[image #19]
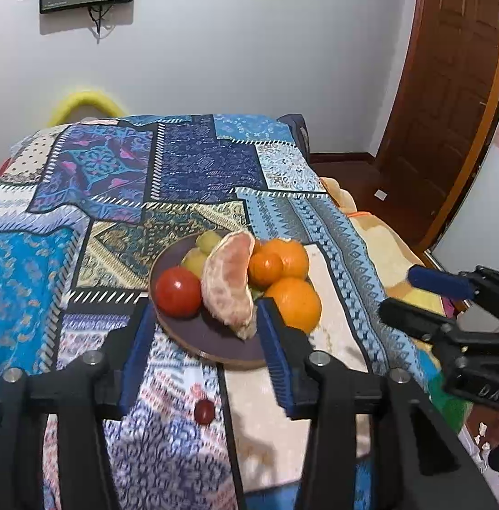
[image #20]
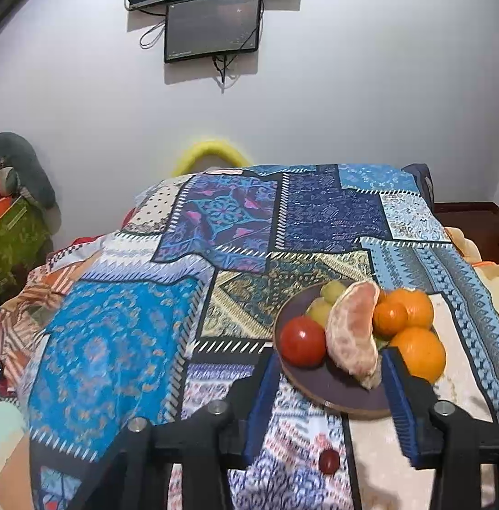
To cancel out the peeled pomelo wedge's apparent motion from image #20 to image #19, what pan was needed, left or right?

Left.

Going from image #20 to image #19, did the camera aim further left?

No.

